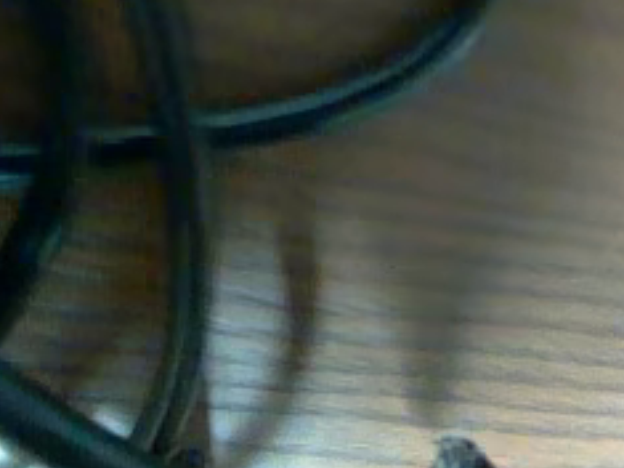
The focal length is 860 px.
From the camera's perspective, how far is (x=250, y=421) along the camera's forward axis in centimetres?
10.2

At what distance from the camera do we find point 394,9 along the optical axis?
0.086 m

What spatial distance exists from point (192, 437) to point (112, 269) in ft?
0.077

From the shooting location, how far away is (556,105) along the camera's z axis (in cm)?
9.5

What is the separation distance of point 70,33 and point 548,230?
5.7cm

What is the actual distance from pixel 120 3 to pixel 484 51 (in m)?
0.037

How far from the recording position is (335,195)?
9.3 centimetres

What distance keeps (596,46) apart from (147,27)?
4.8cm

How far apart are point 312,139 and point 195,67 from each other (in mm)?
14

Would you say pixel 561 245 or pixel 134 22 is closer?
pixel 134 22

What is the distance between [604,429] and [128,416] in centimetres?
6.3

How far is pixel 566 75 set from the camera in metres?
0.094

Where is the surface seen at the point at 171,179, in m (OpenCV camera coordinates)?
(-0.014, -0.006, 0.087)

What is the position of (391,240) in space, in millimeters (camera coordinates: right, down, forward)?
(9, 1, 97)

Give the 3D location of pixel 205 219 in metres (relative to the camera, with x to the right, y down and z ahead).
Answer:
(-0.011, -0.002, 0.090)

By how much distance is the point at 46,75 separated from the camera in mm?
81

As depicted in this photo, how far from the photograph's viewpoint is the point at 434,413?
0.354ft

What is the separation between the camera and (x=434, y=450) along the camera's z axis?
0.362 ft

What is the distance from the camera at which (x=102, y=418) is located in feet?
0.318
